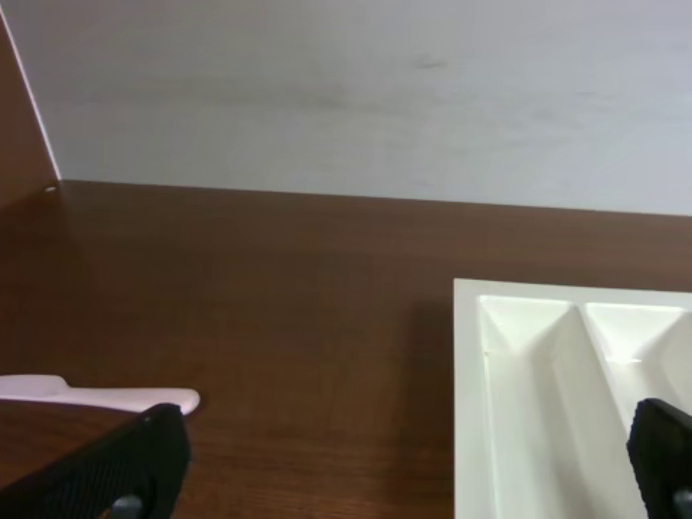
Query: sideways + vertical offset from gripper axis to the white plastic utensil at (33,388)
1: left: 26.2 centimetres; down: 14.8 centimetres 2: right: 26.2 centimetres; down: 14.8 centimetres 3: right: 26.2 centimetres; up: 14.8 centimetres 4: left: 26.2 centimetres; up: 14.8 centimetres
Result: 1
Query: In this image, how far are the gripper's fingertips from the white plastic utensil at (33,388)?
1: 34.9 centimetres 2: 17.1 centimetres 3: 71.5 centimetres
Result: 1
